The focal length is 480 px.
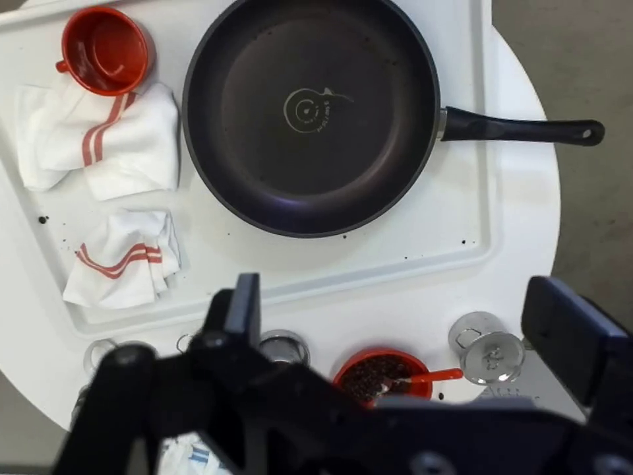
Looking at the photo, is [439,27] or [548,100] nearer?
[439,27]

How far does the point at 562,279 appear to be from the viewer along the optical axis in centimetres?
173.2

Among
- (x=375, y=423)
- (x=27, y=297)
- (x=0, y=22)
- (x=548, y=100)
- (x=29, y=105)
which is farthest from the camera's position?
(x=548, y=100)

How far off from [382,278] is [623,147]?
121.1 centimetres

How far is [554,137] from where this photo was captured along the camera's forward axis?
596 mm

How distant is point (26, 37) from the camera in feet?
1.89

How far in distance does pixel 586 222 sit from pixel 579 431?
1.77m

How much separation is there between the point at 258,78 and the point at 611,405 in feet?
1.91

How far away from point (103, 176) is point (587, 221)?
1.55 m

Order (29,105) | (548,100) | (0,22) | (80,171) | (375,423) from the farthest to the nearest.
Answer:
(548,100) → (80,171) → (29,105) → (0,22) → (375,423)

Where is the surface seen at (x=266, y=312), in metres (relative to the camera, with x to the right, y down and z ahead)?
(-0.080, 0.118, 0.761)

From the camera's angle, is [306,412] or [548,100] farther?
[548,100]

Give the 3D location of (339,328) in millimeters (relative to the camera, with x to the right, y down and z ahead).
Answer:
(36, 149, 787)

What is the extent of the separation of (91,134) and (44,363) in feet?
1.35

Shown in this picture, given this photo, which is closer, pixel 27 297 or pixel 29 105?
pixel 29 105

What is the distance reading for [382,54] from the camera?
23.94 inches

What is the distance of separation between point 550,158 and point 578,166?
0.99 meters

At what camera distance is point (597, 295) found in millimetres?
1772

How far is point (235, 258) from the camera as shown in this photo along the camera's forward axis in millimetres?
718

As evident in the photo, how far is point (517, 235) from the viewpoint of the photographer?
74.5cm

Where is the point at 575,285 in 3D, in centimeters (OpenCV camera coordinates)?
(91.4, 17.2, 174.6)

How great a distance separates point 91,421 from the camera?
0.09 m

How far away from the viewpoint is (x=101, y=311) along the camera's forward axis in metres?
0.73
